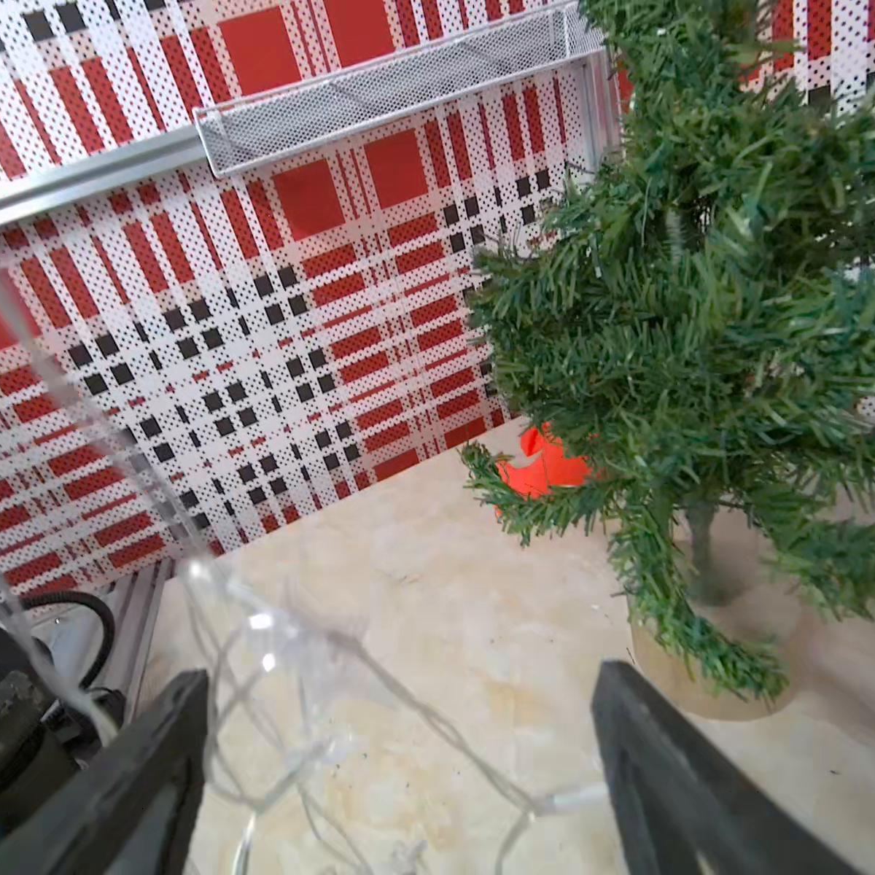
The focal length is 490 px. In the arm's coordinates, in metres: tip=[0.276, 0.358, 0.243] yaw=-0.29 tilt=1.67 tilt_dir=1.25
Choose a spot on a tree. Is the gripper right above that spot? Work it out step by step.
Tree: at (750, 284)
Spot straight below the gripper: below the image
Offset right in the image ≈ 0.137 m
Offset up in the image ≈ 0.110 m
Image right, in the arm's axes = (cos(yaw), sin(yaw)) = (cos(-0.29), sin(-0.29)) = (0.958, -0.286)
Image up, in the arm's axes = (-sin(yaw), cos(yaw)) = (0.286, 0.958)
Move = offset right × image right + offset up × image up = 0.137 × (0.958, -0.286) + 0.110 × (0.286, 0.958) = (0.163, 0.066) m
Target = tip + move = (0.276, 0.358) + (0.163, 0.066) = (0.439, 0.424) m
Length of the move = √(0.163² + 0.066²) = 0.176 m
Lined up (within 0.02 m)? 0.176 ≥ 0.02, so no
